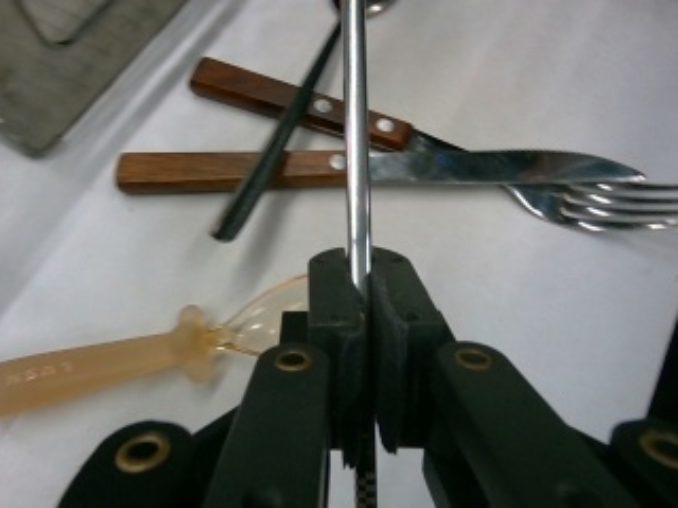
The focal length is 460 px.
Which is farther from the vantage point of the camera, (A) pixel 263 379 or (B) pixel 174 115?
(B) pixel 174 115

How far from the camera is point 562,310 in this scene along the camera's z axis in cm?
16.9

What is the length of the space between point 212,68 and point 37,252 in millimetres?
104

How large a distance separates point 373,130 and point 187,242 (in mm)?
86

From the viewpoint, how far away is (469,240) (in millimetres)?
178

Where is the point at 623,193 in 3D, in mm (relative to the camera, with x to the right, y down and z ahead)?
(108, -23, 178)

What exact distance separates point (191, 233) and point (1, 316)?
2.99 inches

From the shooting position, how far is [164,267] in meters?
0.17

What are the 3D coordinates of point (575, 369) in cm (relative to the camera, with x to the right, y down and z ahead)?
(8.1, 4.0, 16.1)

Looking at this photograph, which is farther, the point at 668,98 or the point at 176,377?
the point at 668,98

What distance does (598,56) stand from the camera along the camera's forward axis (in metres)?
0.21

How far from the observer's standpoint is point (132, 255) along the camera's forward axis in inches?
6.85

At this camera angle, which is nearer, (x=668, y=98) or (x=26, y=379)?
(x=26, y=379)

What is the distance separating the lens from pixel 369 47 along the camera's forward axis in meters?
0.21

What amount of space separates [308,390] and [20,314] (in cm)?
15.2

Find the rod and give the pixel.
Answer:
(357,128)

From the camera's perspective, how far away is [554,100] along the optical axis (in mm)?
203

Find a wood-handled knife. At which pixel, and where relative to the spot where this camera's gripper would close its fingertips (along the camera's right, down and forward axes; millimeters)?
(503, 164), offset (59, -43, 67)

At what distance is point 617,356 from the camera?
16.3 centimetres

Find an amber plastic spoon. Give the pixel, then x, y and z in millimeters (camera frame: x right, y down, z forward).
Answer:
(81,367), at (-86, 38, 148)
